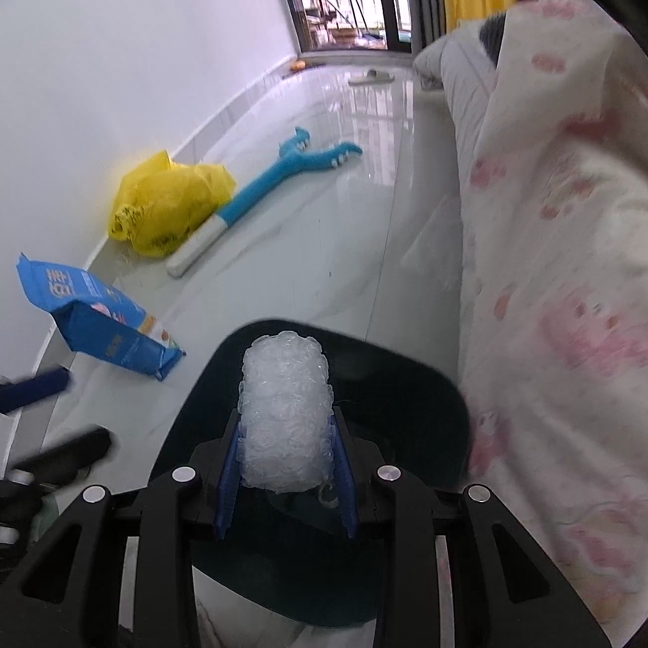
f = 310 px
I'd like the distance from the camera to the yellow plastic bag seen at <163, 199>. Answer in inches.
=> 25.3
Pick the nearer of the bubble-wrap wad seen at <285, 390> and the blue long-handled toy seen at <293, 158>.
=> bubble-wrap wad
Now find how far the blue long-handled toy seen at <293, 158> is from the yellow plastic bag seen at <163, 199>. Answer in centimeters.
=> 38.0
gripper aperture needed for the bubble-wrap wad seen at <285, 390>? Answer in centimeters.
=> 3.5
